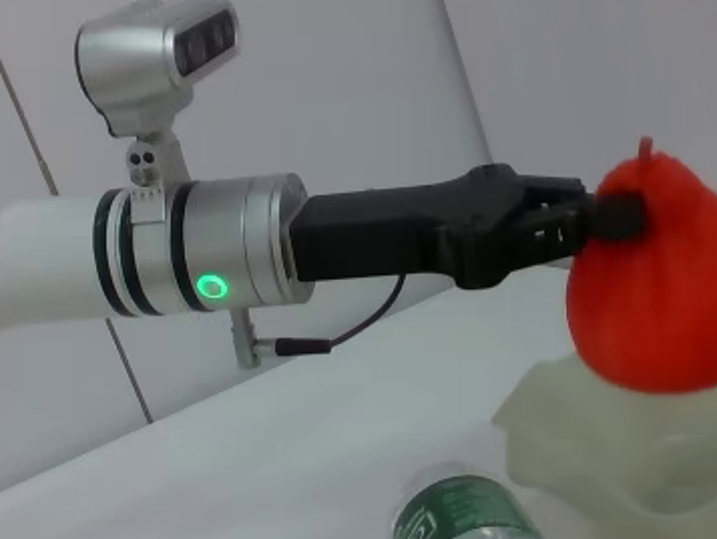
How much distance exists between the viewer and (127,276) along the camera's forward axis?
487mm

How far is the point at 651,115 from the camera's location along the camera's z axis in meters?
0.793

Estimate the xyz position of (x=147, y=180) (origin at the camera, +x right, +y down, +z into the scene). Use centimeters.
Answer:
(-8.3, -3.5, 48.4)

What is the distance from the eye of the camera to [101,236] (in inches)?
19.19

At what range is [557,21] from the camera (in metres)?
0.854

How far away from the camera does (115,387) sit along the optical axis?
3.042ft

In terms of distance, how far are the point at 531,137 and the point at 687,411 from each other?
1.287 ft

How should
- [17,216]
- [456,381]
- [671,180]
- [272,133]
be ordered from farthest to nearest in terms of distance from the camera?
[272,133]
[456,381]
[17,216]
[671,180]

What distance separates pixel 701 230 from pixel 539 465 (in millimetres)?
120

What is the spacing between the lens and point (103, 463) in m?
0.867

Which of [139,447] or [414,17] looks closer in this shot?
[139,447]

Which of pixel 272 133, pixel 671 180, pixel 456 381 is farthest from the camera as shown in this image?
pixel 272 133

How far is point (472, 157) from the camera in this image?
1.030m

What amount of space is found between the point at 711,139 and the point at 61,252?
0.427m

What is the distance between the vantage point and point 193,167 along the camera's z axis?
93.4 centimetres

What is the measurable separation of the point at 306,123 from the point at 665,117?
302 mm

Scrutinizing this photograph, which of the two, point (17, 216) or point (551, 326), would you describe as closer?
point (17, 216)

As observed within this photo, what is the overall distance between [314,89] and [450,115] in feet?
0.406

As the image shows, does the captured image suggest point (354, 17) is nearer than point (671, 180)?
No

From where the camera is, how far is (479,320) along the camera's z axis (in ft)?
2.973

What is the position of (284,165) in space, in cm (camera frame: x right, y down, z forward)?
(-5.9, -8.1, 96.3)

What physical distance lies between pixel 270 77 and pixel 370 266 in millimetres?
507

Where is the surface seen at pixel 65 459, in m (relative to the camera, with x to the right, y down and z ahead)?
(-0.221, 0.143, 0.916)
